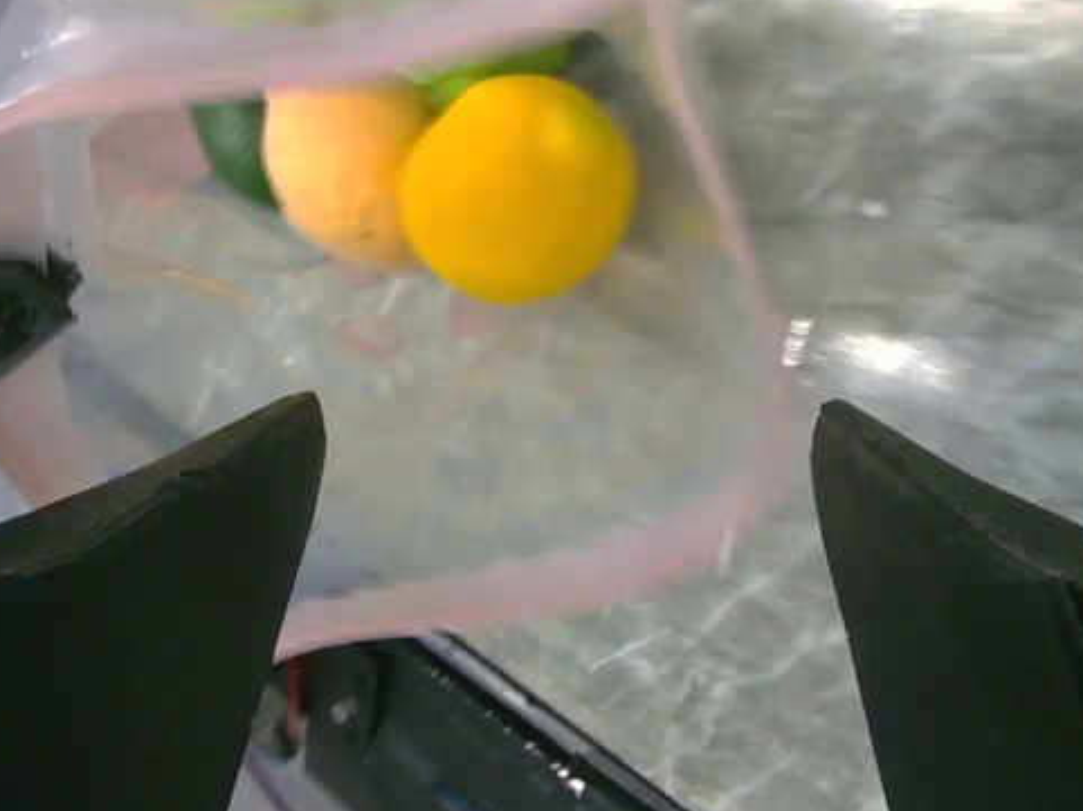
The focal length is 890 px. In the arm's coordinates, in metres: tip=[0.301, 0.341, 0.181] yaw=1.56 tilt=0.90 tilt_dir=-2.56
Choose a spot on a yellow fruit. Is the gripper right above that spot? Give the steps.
Yellow fruit: pixel (517, 201)
Where the gripper would land: (876, 298)
Error right in the picture: about -0.071 m
Error up in the picture: about 0.031 m
Picture right, in the arm's axes = (cos(yaw), sin(yaw)) = (cos(1.56), sin(1.56)) = (0.011, 1.000)
Picture up, in the arm's axes = (-sin(yaw), cos(yaw)) = (-1.000, 0.011)
Move = error right * picture right + error up * picture up = -0.071 * (0.011, 1.000) + 0.031 * (-1.000, 0.011) = (-0.032, -0.071) m
Goal = tip + move = (0.301, 0.341) + (-0.032, -0.071) = (0.269, 0.270) m
Length of the move = sqrt((-0.032)^2 + (-0.071)^2) = 0.078 m
Lined up (within 0.02 m)? 0.078 >= 0.02, so no
